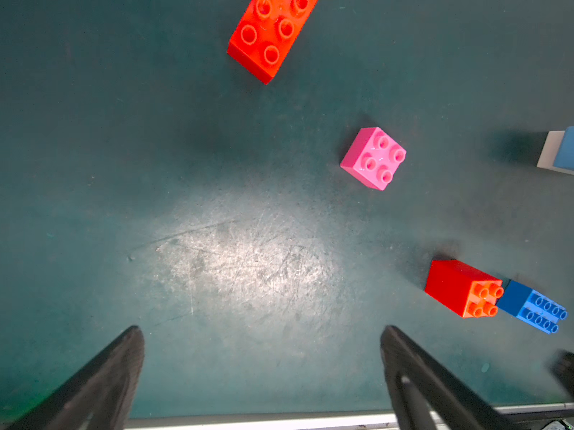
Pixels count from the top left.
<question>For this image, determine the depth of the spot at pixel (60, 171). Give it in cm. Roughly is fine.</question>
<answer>About 13 centimeters</answer>
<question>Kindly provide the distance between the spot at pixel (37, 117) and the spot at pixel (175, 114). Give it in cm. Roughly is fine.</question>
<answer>About 8 centimeters</answer>
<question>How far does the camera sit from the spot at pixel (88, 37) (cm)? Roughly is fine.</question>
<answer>About 12 centimeters</answer>
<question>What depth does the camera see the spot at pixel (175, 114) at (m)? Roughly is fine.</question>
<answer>About 0.15 meters</answer>
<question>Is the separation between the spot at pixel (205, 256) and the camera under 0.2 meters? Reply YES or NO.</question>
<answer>YES</answer>
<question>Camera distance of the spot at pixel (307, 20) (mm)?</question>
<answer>About 158 millimeters</answer>
